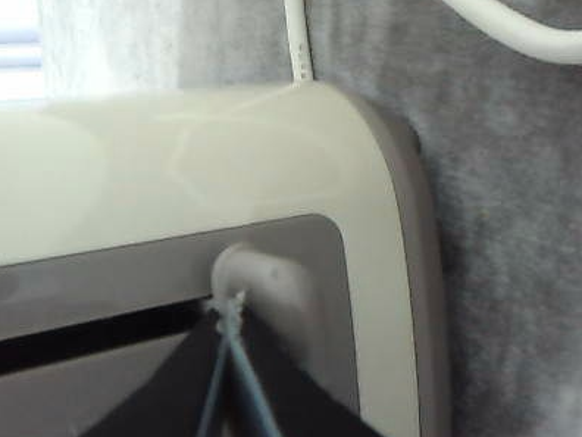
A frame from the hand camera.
Query: Pixel (435, 202) and pixel (581, 212): which one is nearer to the camera?
A: pixel (581, 212)
B: pixel (435, 202)
Result: A
Query: Pixel (306, 267) and the button located at (253, 275): distance?
Result: 2.2 cm
Query: What's nearer the camera in this picture, pixel (306, 267) or pixel (409, 75)?
A: pixel (306, 267)
B: pixel (409, 75)
Result: A
Query: What distance is the button located at (253, 275) from the camera at?
A: 28.6 cm
B: 15.7 cm
C: 52.1 cm
Result: B
Query: Would pixel (493, 96) be more than 30 cm from the camera in this shot?
A: Yes
B: No
Result: B
Query: Give me the depth of pixel (6, 352).
A: 4.6 cm
B: 8.1 cm
C: 14.3 cm
Result: C
Query: camera to pixel (418, 312) distance pls
A: 5.4 cm
B: 10.2 cm
C: 19.3 cm
D: 2.8 cm
Result: C
Query: Estimate how far pixel (409, 75) lies from pixel (493, 96) in the physical scene.
A: 1.1 cm
B: 2.1 cm
C: 7.7 cm
D: 4.0 cm
Result: D
